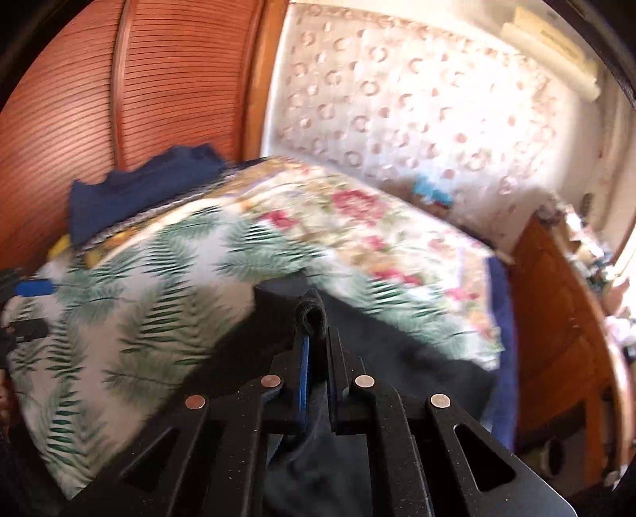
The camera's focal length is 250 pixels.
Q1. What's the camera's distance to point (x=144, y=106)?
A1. 0.563 m.

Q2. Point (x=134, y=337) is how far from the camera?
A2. 0.181 m.

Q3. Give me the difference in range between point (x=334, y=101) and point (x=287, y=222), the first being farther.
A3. 0.737 m.

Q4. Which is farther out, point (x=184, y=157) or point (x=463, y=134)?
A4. Point (x=463, y=134).

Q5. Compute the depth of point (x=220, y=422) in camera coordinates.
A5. 0.059 m.

